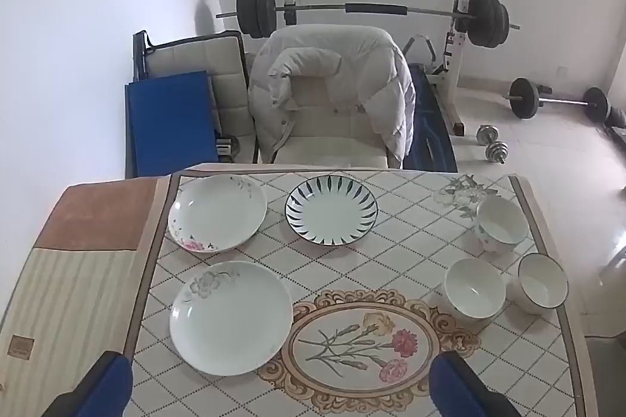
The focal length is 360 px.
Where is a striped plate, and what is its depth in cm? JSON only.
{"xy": [332, 210], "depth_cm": 72.1}
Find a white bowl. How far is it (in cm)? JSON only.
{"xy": [475, 286], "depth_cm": 58.4}
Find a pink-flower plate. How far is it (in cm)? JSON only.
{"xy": [216, 213], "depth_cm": 75.1}
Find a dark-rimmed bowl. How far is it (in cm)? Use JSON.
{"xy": [540, 282], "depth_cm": 55.6}
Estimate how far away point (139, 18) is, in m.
1.11
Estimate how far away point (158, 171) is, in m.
1.18
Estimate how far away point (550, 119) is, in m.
1.96
